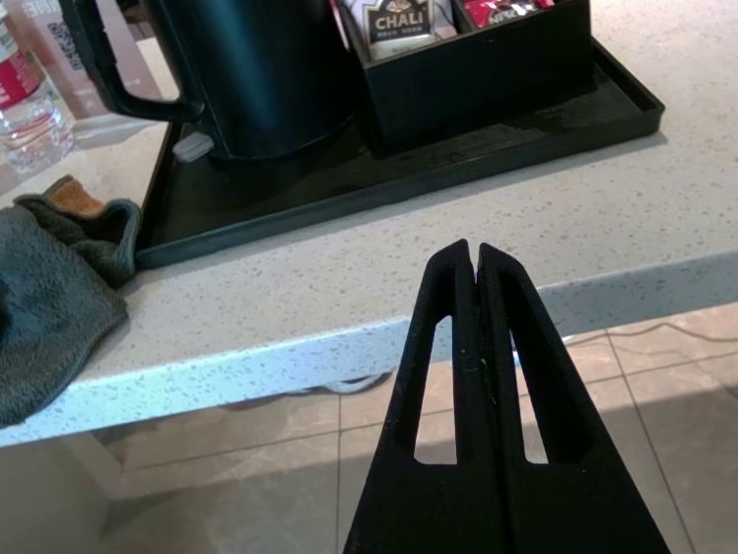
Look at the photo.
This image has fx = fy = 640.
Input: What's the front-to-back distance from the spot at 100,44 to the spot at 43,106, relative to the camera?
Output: 173 millimeters.
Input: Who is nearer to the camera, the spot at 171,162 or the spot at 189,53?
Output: The spot at 189,53.
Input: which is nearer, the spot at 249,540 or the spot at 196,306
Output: The spot at 196,306.
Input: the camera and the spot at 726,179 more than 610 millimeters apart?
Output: No.
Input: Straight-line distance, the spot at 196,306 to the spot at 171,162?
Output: 193 millimeters.
